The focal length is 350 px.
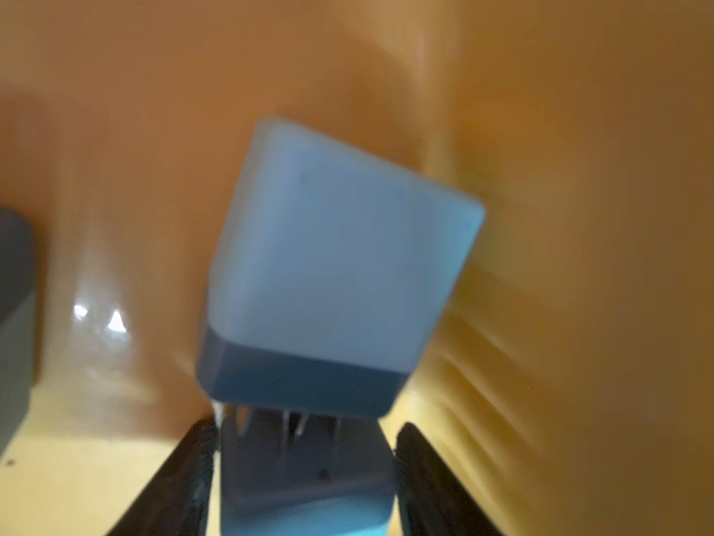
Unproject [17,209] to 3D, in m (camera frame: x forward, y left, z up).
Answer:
(0.059, 0.066, 0.010)

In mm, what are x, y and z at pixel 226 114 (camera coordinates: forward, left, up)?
(65, 26, 29)

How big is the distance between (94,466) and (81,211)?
0.219 ft

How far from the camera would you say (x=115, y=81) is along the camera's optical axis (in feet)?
0.184

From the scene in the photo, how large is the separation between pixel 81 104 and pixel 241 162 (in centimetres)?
3.0

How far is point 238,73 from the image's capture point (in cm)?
6.2

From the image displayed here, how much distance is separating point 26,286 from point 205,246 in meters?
0.033

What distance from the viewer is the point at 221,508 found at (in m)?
0.072

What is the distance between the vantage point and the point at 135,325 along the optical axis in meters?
0.076

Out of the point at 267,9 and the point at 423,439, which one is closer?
the point at 267,9

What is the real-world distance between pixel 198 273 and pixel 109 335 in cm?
2.5

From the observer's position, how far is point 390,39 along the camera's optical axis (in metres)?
0.069

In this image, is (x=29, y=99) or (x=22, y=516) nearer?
(x=29, y=99)

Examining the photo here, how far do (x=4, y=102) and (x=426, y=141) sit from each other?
3.24 inches

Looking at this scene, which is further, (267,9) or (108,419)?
(108,419)

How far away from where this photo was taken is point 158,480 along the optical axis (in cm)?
7.0

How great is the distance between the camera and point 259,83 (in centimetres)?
6.4

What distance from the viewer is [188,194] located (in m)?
0.068

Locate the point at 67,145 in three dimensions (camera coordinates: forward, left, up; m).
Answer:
(0.058, 0.055, 0.022)

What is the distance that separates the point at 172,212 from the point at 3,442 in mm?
51

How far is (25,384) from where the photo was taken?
0.064 metres
